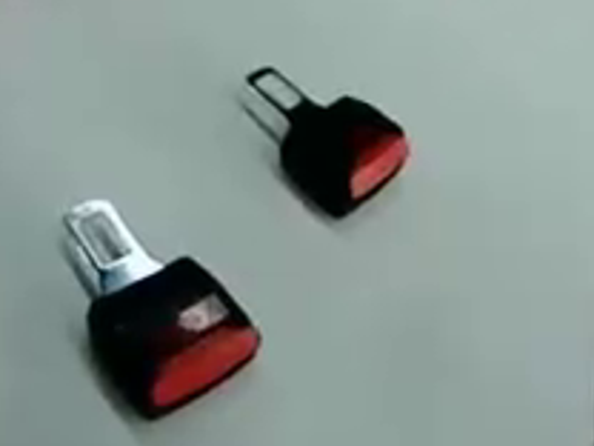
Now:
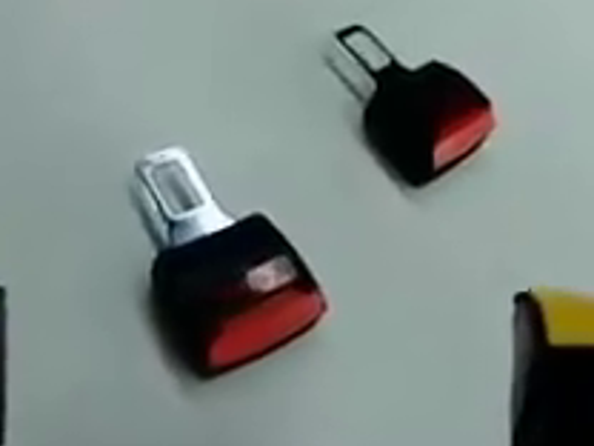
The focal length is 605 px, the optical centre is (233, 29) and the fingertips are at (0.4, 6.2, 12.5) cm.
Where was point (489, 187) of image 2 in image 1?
[410, 212]
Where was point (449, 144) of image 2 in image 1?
[366, 174]
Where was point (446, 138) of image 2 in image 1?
[363, 169]
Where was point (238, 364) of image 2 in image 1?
[180, 402]
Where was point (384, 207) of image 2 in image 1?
[307, 239]
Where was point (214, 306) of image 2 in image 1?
[151, 348]
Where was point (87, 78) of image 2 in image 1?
[8, 135]
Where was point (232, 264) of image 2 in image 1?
[165, 307]
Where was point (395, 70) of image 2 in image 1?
[307, 107]
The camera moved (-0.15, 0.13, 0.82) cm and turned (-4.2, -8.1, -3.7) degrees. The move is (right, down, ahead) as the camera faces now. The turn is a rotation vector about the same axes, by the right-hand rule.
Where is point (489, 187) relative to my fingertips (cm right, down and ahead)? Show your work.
Same point in image 1: (410, 212)
Lens distortion: too large to triangulate
Depth ≈ 26.0 cm
Right of the camera ≈ 12.1 cm
Down from the camera ≈ 7.4 cm
From the fingertips = (right, down, depth) - fingertips = (12.1, 7.4, 26.0) - (0.4, 6.2, 12.5) = (11.7, 1.2, 13.5) cm
If I closed now, would that point be between the fingertips? no
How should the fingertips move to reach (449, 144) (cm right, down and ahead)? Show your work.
Same point in image 1: (366, 174)
Lens distortion: too large to triangulate
Depth ≈ 24.7 cm
Right of the camera ≈ 9.4 cm
Down from the camera ≈ 5.0 cm
From the fingertips = (right, down, depth) - fingertips = (9.4, 5.0, 24.7) - (0.4, 6.2, 12.5) = (9.0, -1.2, 12.2) cm
If I closed now, would that point be between the fingertips? no
